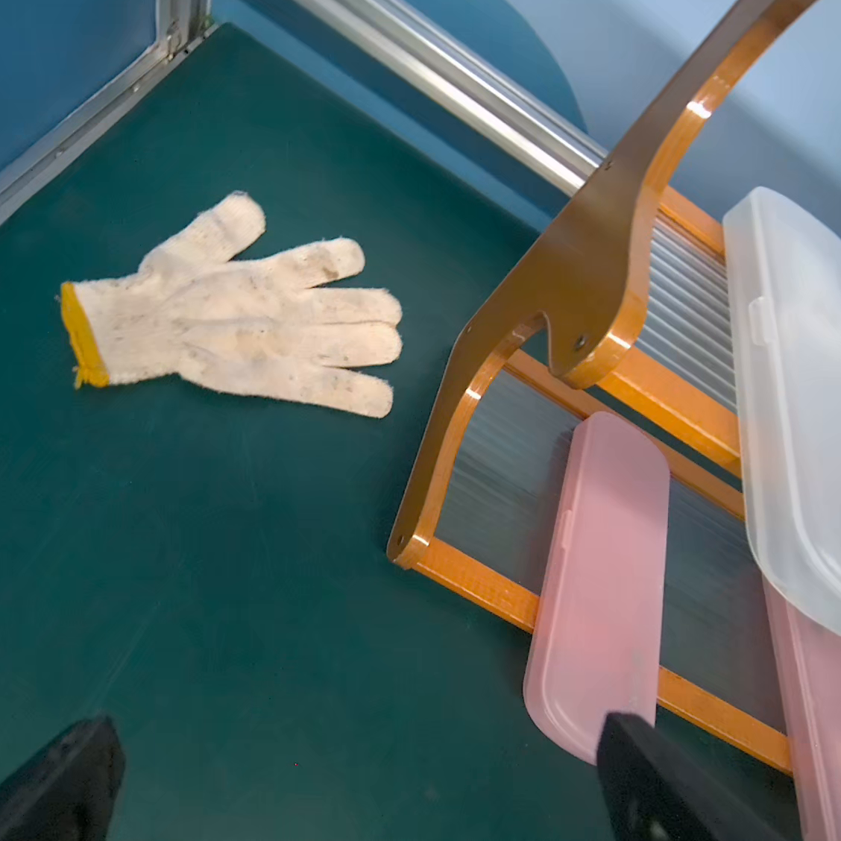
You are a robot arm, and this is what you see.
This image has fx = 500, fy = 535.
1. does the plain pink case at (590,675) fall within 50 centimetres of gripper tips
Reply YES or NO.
YES
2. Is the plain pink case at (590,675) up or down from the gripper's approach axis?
down
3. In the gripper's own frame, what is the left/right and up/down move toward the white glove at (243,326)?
left by 7.0 centimetres / up by 0.9 centimetres
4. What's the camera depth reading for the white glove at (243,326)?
30.2 centimetres
